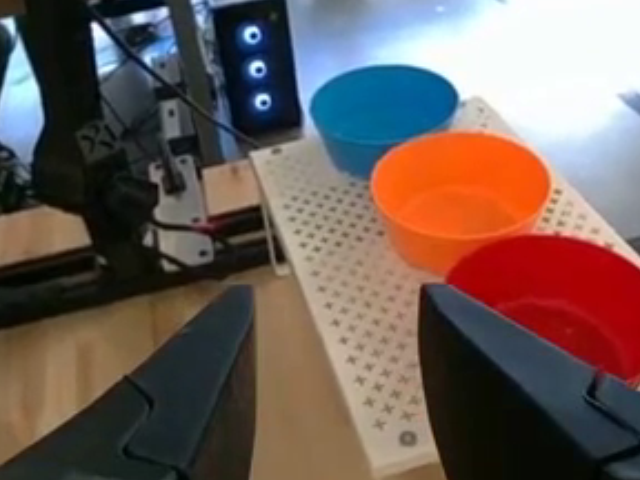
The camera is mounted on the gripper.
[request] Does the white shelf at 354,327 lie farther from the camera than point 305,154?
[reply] No.
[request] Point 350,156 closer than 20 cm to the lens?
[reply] No.
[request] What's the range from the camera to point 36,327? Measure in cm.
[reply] Roughly 68.0 cm.
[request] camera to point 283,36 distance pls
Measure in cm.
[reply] Maybe 226.8 cm.
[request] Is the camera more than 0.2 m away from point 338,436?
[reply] Yes.
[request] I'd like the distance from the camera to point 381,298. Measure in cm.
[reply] Depth: 47.9 cm.
